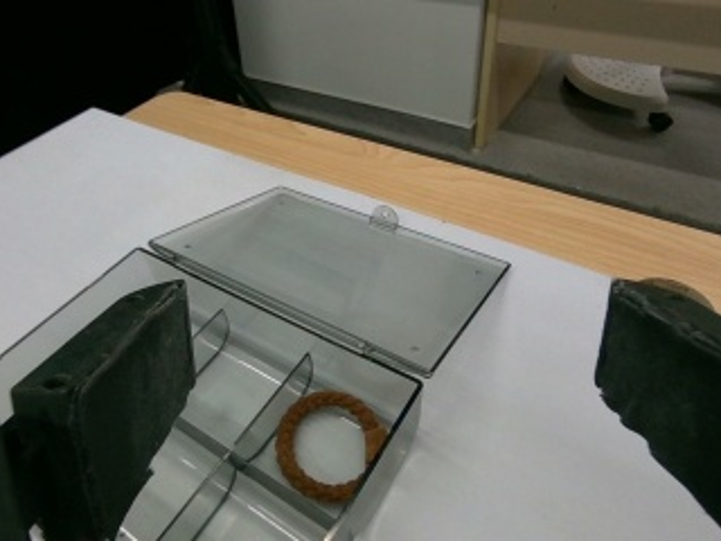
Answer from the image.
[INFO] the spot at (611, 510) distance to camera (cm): 20.4
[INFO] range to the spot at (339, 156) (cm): 44.3
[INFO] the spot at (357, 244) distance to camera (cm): 32.5
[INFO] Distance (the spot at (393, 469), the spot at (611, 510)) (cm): 9.2
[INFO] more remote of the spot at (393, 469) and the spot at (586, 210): spot at (586, 210)
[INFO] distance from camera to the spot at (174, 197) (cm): 38.1
